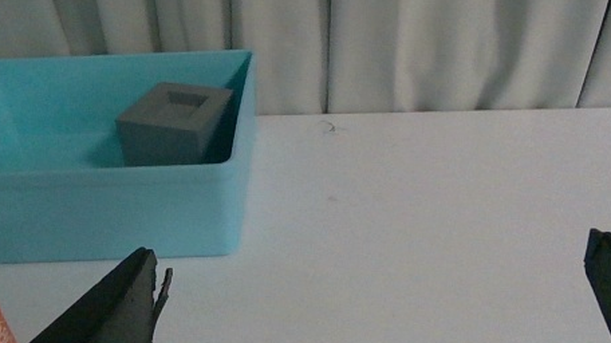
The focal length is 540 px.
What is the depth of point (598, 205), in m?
0.529
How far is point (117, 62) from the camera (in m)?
0.617
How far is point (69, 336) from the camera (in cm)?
7.4
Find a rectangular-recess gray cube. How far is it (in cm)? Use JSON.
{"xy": [168, 129], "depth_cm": 50.0}
